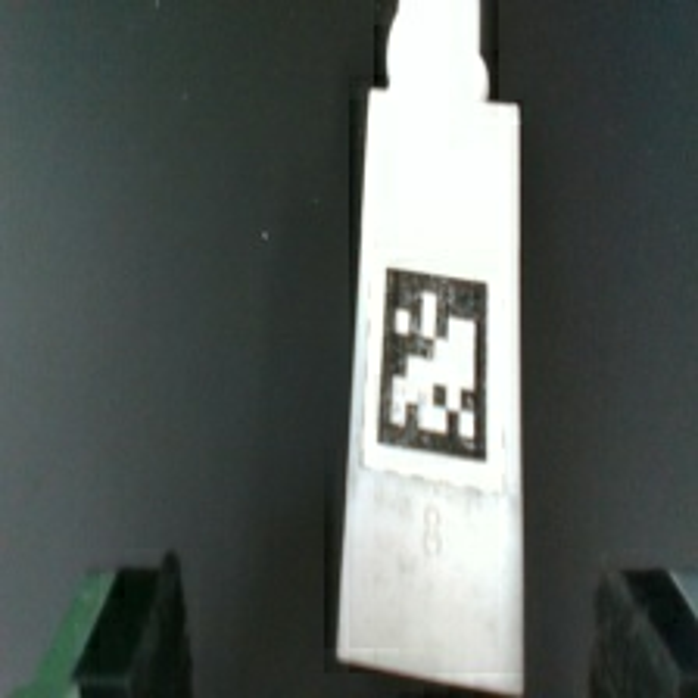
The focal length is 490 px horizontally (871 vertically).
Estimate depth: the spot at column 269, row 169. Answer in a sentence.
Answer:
Relative to the camera, the spot at column 269, row 169 sits at a depth of 0.135 meters.
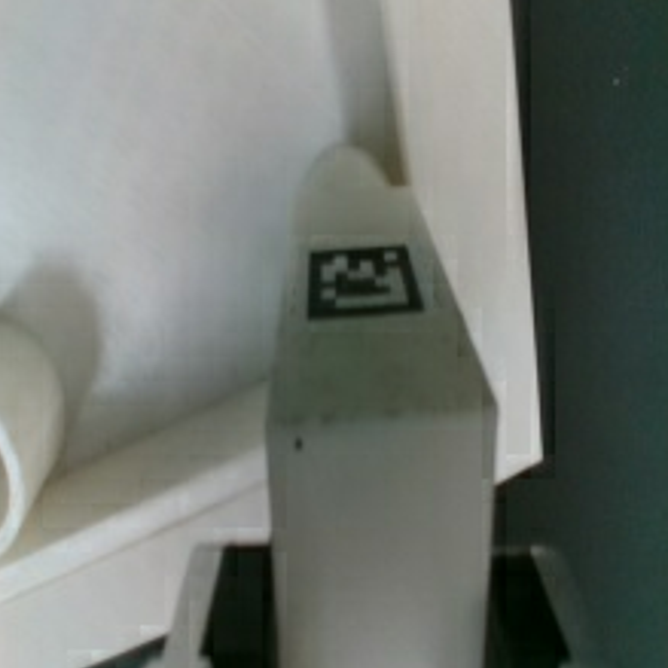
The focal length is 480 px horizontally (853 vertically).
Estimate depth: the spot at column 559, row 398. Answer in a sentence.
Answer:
Relative to the camera, the spot at column 559, row 398 sits at a depth of 0.170 meters.
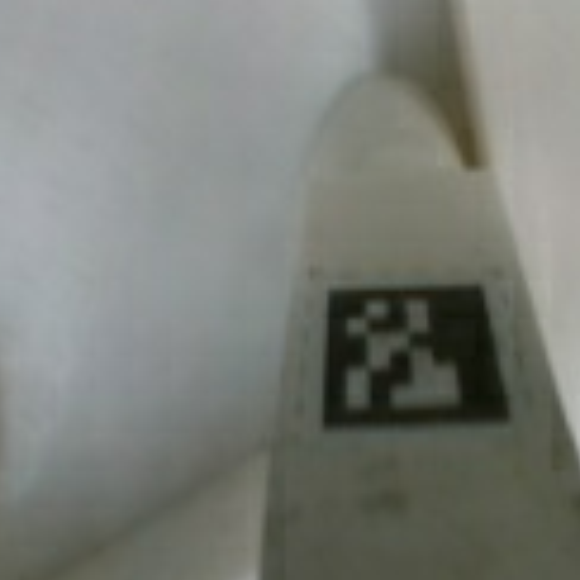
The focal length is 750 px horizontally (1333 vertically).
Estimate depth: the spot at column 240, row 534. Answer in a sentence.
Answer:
Relative to the camera, the spot at column 240, row 534 sits at a depth of 0.152 meters.
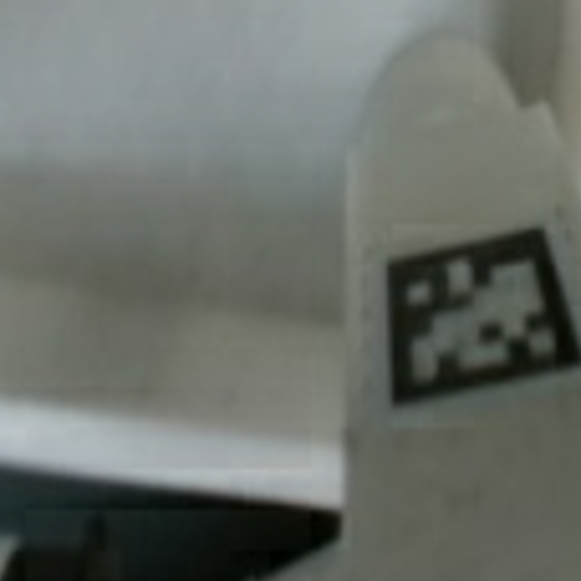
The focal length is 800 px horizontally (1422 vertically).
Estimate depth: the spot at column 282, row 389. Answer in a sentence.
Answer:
Relative to the camera, the spot at column 282, row 389 sits at a depth of 0.151 meters.
